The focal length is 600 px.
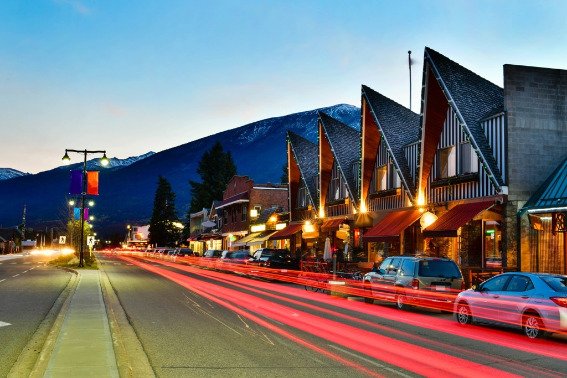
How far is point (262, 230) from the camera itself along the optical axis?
6047 centimetres

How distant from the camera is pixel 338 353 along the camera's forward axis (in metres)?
10.6

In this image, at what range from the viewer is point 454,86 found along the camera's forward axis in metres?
28.4

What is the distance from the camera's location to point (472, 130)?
26.4 metres

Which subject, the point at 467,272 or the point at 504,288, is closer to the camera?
the point at 504,288

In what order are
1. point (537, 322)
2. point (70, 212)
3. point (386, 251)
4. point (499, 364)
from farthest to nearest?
point (70, 212)
point (386, 251)
point (537, 322)
point (499, 364)

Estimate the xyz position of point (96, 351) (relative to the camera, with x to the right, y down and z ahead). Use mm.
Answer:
(-2959, 2570, 9516)

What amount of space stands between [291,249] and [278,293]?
25511 millimetres

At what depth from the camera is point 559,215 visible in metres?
24.0

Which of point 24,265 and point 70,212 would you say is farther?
point 70,212

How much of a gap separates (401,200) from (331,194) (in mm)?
11158

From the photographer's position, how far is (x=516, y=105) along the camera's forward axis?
25.5 meters

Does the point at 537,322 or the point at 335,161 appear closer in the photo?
the point at 537,322

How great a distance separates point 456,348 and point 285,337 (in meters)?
3.36

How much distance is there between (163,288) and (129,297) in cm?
448

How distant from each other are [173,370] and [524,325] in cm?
827

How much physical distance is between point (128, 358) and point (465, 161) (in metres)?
21.9

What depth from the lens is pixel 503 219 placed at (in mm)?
25031

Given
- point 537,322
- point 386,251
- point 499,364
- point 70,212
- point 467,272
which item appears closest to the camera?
point 499,364

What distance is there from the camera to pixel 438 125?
29906 mm

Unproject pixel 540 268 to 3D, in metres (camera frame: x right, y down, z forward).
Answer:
(10.42, 3.21, 24.47)

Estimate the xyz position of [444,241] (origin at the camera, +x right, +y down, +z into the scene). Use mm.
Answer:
(7816, 2520, 29188)

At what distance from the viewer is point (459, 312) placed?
1566 centimetres
